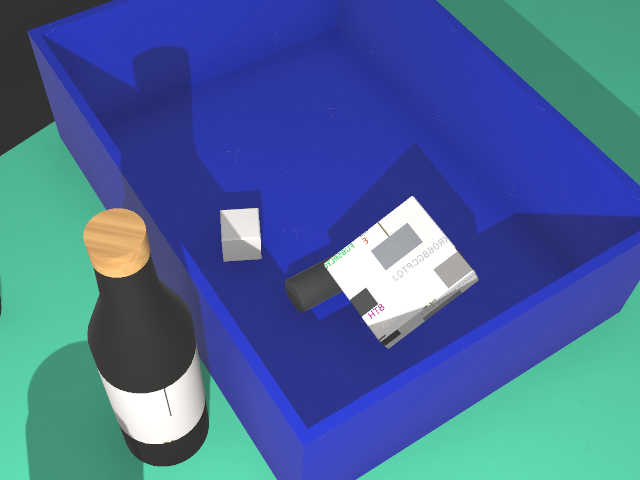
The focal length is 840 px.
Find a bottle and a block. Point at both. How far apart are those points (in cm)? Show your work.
Bottle: pixel (144, 344), depth ≈ 45.7 cm
Block: pixel (240, 234), depth ≈ 65.6 cm
Offset across the image ≈ 6.9 cm
Depth offset = 65.6 - 45.7 = 19.9 cm
Distance = sqrt(offset across the image^2 + depth offset^2) = sqrt(6.9^2 + 19.9^2) = 21.1 cm
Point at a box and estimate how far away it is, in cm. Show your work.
Pixel: (401, 272)
Opposite edges: (355, 306), (446, 236)
Span in the image = sqrt((446 - 355)^2 + (306 - 236)^2) = 115 px
Physical span ≈ 8.2 cm
Depth = focal length * physical span / span in the image = 840 * 8.2 / 115 = 59.9 cm
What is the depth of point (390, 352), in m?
0.64
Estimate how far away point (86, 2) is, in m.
2.16
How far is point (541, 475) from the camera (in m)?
0.59
